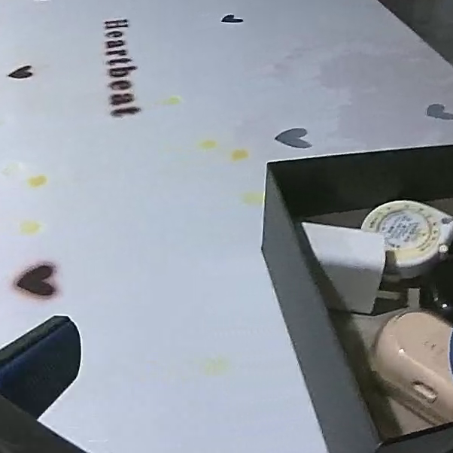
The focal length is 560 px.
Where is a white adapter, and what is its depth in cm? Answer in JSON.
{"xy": [354, 259], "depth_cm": 28.9}
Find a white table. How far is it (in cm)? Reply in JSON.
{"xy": [86, 124], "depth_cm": 45.5}
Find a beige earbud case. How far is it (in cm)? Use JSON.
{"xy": [418, 365], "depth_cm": 24.6}
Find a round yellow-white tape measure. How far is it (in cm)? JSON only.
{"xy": [406, 229], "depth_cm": 33.0}
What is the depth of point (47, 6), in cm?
66.3
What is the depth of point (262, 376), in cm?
28.2
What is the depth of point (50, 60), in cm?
54.6
